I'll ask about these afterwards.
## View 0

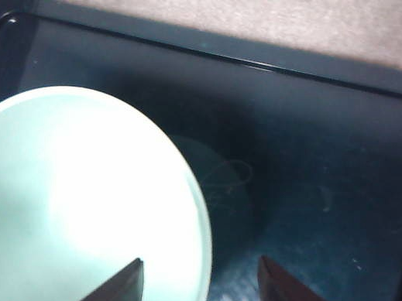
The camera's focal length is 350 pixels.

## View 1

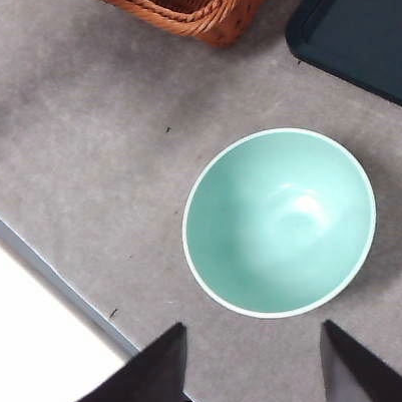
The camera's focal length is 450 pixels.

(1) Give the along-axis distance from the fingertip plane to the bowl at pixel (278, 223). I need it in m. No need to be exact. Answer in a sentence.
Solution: To be level with the bowl at pixel (278, 223), the gripper must still advance 0.20 m.
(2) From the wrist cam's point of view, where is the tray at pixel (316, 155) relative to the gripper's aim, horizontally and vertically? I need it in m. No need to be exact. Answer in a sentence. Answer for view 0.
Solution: The planar move that aligns the end effector with the tray at pixel (316, 155) is 0.05 m right and 0.03 m up.
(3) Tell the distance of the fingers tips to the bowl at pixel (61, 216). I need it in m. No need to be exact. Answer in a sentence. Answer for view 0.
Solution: Measured at the fingertips, my distance to the bowl at pixel (61, 216) is 0.10 m.
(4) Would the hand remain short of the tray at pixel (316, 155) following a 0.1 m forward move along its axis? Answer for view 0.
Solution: No.
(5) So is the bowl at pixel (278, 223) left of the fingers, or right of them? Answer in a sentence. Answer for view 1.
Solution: In the photo, the bowl at pixel (278, 223) is found to the right of the gripper.
